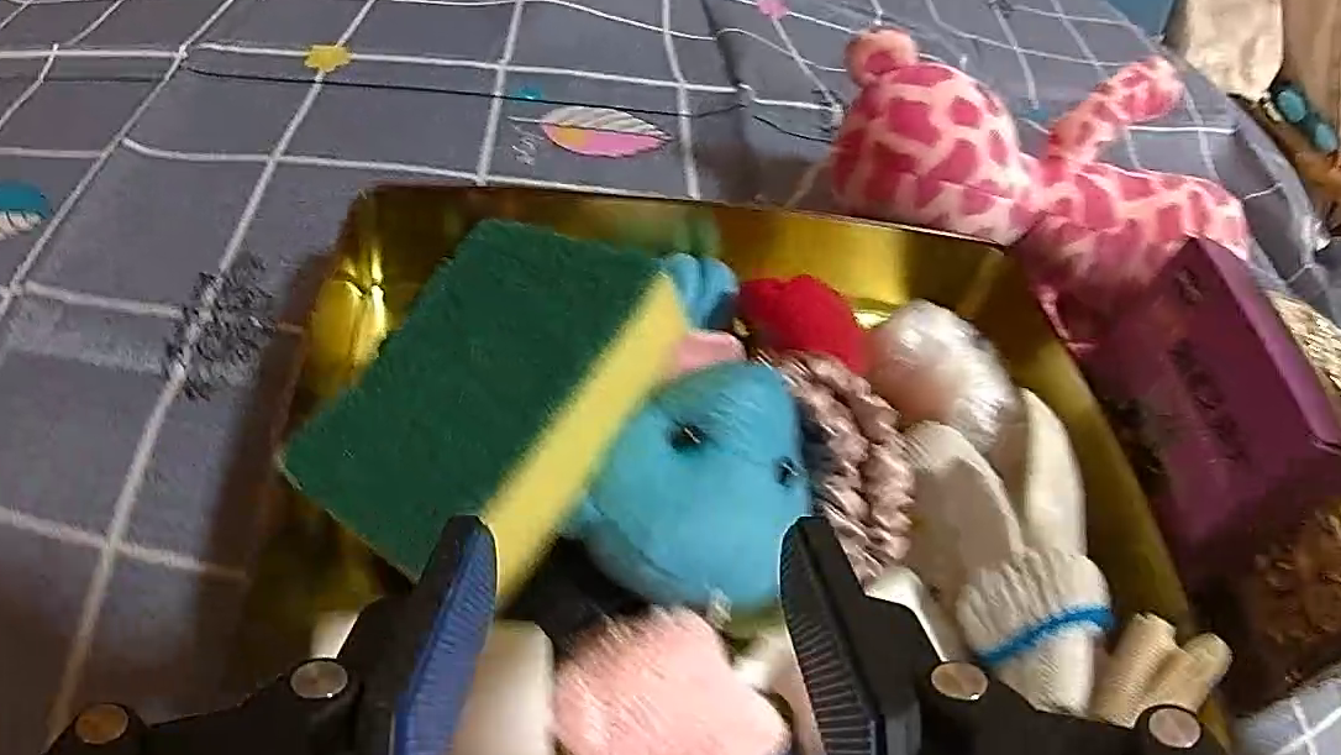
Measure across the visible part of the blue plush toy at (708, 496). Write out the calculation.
True size ~ 6.9 cm
Edges: (649, 599), (780, 375)
Size in the image = sqrt((780 - 649)**2 + (599 - 375)**2) = 259 px
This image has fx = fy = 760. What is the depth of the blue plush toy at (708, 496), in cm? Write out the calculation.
Distance = focal length * true size / size in the image = 760 * 6.9 / 259 = 20.2 cm
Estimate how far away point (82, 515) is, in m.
0.20
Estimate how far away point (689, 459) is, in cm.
19.3
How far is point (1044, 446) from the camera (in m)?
0.23
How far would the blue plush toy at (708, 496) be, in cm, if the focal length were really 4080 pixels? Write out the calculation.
Distance = focal length * true size / size in the image = 4080 * 6.9 / 259 = 108.7 cm
